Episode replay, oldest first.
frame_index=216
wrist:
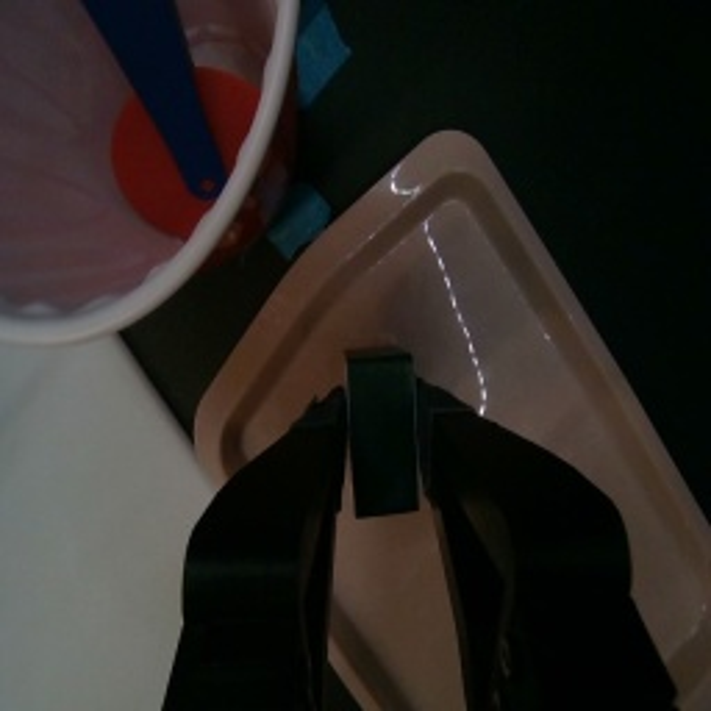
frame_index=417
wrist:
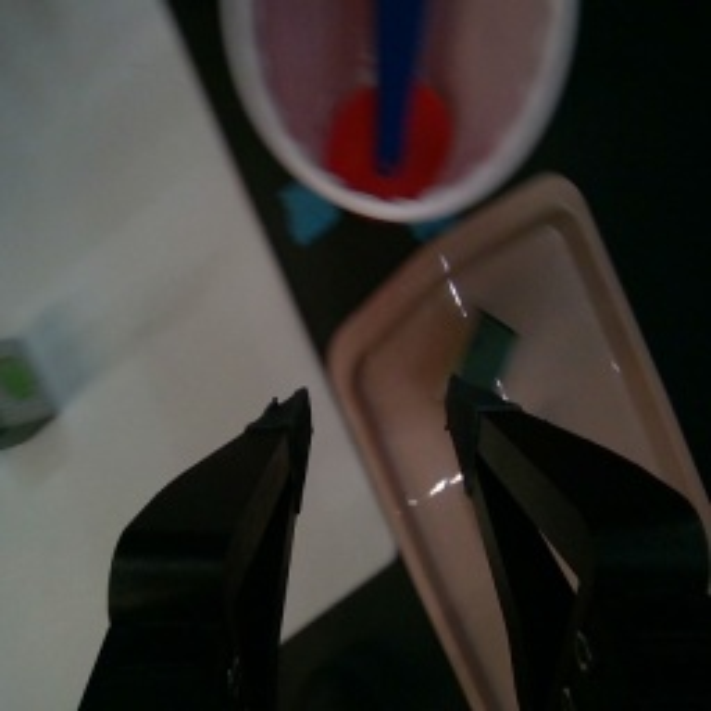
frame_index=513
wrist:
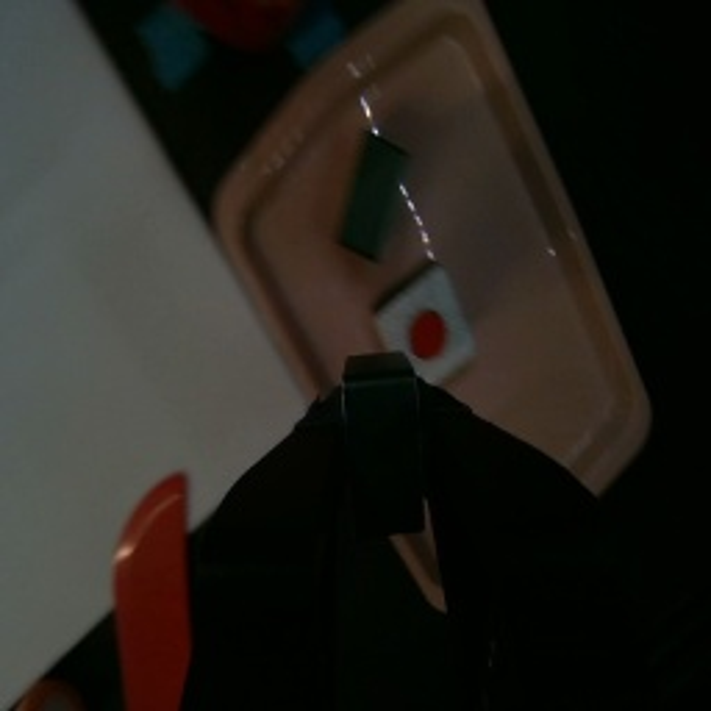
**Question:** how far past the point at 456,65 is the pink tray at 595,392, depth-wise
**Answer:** 43 millimetres

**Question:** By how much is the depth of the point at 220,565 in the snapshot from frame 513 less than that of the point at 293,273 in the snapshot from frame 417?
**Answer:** 168 millimetres

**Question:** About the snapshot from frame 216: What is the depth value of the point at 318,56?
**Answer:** 173 millimetres

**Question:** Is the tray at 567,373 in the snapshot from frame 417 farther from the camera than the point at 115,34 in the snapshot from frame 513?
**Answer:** yes

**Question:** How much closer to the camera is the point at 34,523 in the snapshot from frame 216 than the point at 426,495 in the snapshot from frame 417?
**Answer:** 55 millimetres

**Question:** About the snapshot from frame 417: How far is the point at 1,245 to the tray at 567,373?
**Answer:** 318 millimetres

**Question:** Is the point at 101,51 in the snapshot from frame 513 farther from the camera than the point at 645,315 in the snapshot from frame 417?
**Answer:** no

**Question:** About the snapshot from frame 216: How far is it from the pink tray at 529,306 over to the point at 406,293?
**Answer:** 52 millimetres

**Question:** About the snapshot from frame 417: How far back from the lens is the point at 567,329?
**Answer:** 245 millimetres

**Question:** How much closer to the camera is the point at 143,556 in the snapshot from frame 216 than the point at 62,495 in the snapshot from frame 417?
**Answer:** 46 millimetres

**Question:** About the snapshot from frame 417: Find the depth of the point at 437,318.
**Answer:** 243 millimetres

